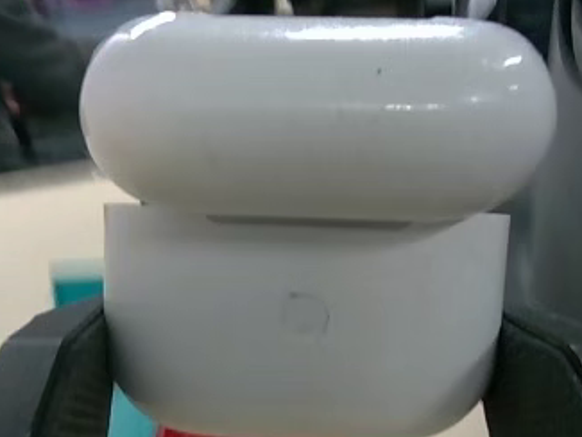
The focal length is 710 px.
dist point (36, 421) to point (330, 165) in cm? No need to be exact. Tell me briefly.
Just about 4 centimeters.
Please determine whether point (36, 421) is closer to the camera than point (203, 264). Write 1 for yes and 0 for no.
1
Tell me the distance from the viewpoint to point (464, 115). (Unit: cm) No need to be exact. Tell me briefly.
About 8 centimeters.
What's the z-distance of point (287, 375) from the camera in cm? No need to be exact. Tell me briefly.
That's 9 centimeters.
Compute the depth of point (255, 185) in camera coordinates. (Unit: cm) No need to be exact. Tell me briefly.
8 centimeters.
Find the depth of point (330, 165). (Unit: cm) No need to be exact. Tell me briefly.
8 centimeters, roughly.
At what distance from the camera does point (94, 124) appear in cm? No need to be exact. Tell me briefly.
Roughly 8 centimeters.
